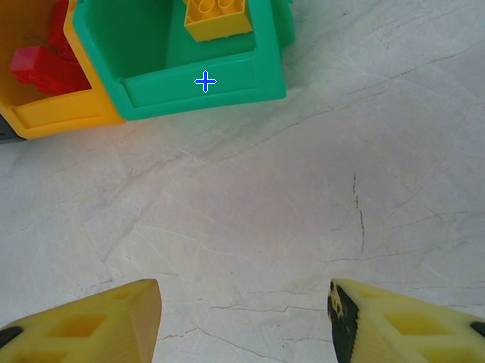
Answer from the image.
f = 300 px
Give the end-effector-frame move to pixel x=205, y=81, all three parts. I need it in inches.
0.9 inches left, 1.9 inches up and 4.8 inches forward
